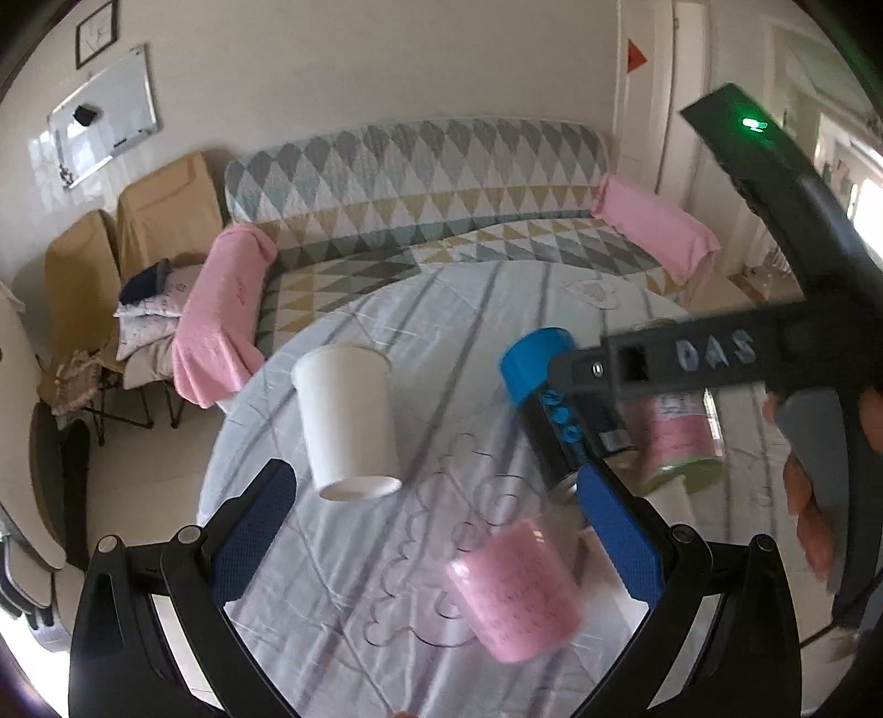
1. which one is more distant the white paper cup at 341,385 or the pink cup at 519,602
white paper cup
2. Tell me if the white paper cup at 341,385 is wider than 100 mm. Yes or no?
No.
